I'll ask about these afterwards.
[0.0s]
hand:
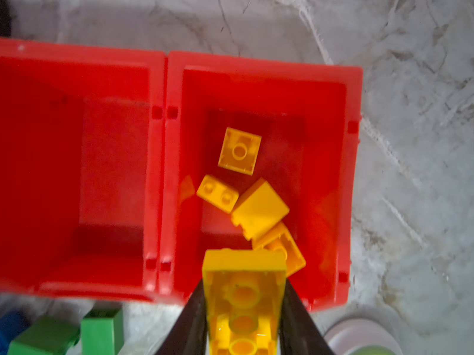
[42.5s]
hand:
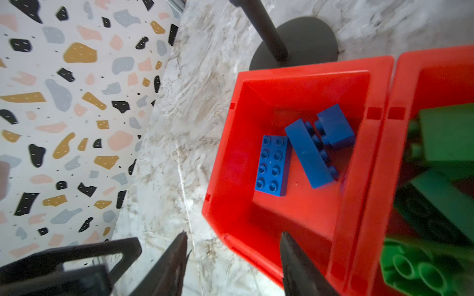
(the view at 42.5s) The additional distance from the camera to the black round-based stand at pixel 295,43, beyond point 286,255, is twelve centimetres.
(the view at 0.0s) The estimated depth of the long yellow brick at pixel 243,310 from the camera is eight centimetres.
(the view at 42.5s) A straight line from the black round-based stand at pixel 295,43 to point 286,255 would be twenty-two centimetres long.
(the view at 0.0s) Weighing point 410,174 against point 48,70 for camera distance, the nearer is point 48,70.
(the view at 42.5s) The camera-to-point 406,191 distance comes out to twelve centimetres.
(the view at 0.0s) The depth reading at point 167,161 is twelve centimetres.
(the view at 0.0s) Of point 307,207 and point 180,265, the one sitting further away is point 307,207.
